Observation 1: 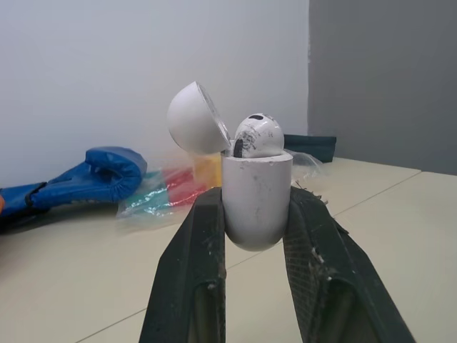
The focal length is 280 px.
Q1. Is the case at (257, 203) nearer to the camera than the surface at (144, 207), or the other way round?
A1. the case at (257, 203)

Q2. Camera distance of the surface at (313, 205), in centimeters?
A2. 7.6 centimeters

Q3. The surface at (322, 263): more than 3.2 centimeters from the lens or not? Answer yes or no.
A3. yes

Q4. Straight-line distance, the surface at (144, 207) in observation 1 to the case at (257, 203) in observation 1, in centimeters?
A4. 44.7 centimeters

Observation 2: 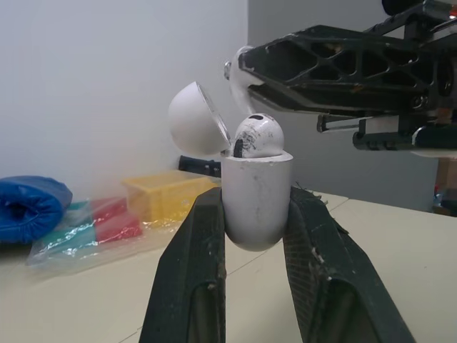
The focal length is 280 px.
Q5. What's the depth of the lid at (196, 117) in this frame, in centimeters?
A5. 7.8 centimeters

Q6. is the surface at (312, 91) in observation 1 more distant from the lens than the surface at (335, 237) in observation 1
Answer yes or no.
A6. yes

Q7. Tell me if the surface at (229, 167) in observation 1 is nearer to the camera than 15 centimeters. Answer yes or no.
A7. yes

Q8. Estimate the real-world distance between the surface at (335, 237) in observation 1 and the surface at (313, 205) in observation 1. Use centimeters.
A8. 1.2 centimeters

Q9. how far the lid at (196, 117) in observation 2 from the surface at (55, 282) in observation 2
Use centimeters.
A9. 37.9 centimeters

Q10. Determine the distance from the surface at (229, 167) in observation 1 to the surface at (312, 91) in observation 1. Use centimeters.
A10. 94.4 centimeters

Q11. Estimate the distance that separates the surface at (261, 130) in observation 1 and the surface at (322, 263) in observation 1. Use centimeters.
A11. 3.7 centimeters

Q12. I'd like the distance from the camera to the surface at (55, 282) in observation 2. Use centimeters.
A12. 35.0 centimeters

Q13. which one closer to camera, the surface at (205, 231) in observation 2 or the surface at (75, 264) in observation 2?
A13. the surface at (205, 231) in observation 2

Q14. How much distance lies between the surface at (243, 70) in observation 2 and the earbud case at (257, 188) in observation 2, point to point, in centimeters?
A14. 3.9 centimeters

